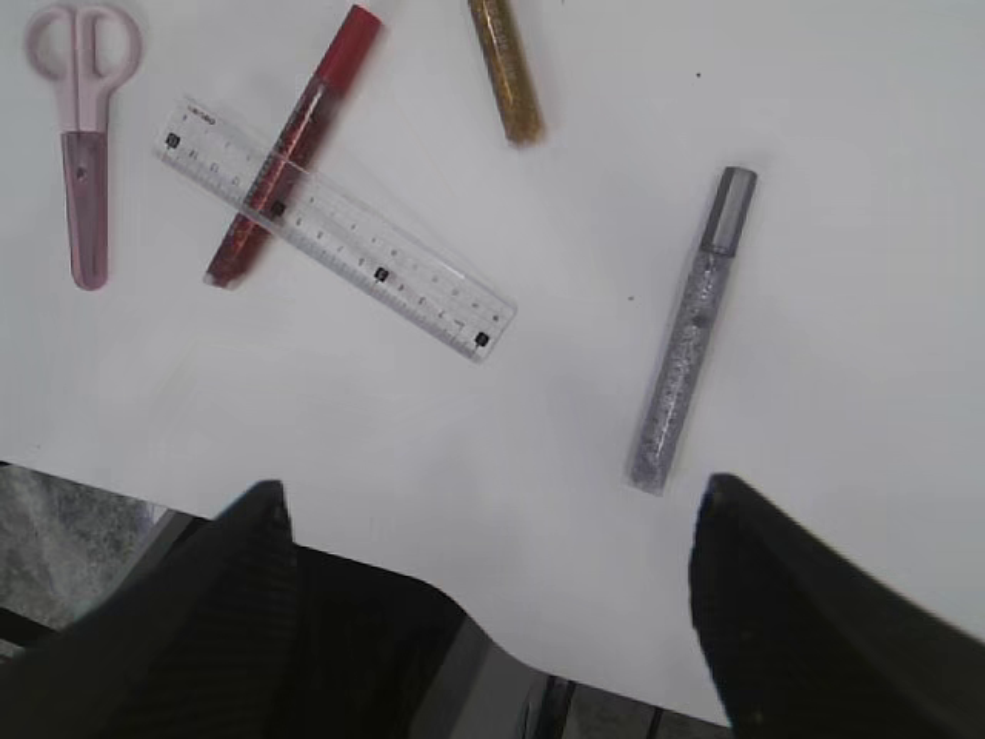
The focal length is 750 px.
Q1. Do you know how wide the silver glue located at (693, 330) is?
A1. Probably around 1.4 cm.

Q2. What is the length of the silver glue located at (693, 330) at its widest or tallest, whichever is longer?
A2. Roughly 12.8 cm.

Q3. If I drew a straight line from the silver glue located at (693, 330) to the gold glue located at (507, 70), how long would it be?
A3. Best guess: 12.2 cm.

